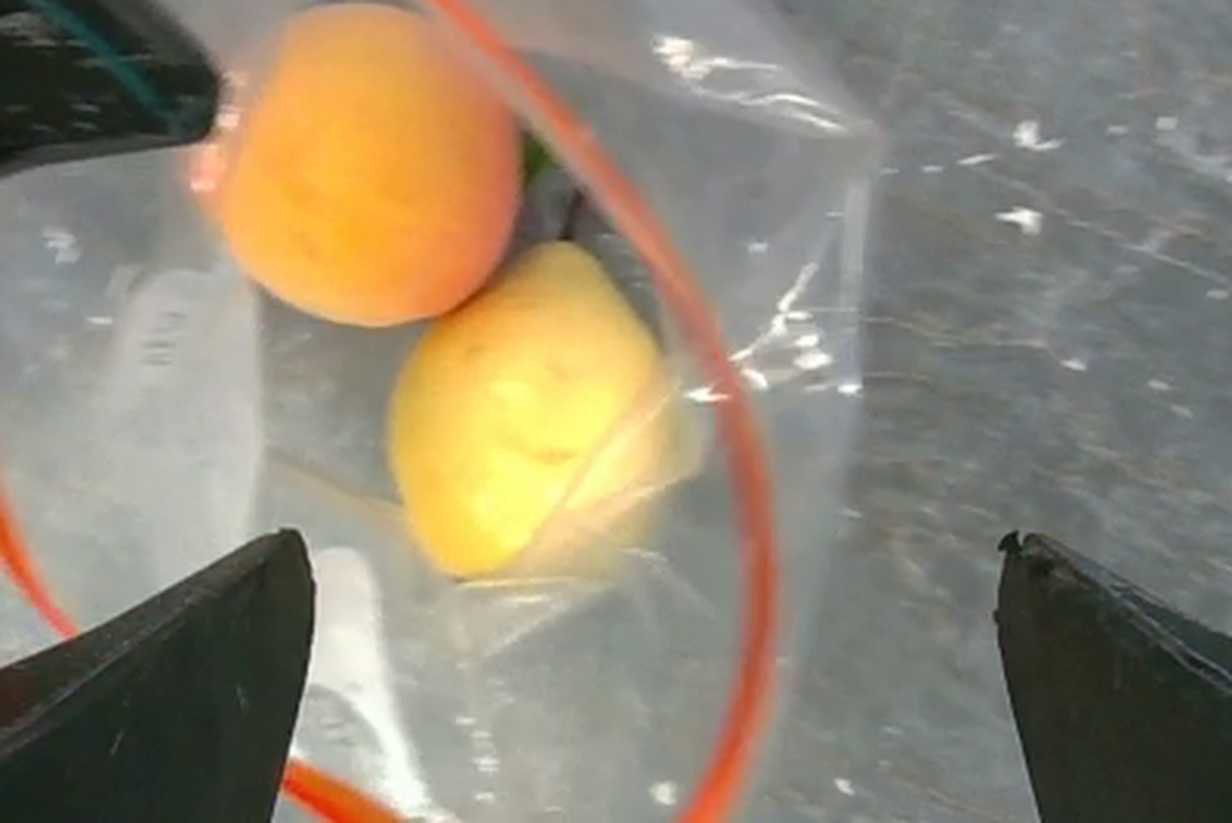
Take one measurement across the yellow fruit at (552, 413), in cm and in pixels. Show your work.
Physical span: about 7.6 cm
Endpoints: (410, 524), (651, 337)
Span in the image = sqrt((651 - 410)^2 + (524 - 337)^2) = 305 px
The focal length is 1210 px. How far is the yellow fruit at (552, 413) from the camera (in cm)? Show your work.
Depth = focal length * physical span / span in the image = 1210 * 7.6 / 305 = 30.2 cm
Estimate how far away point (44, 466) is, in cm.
35.1
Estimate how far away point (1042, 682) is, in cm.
13.3
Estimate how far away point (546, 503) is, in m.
0.288
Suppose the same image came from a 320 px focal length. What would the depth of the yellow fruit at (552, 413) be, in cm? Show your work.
Depth = focal length * physical span / span in the image = 320 * 7.6 / 305 = 8.0 cm
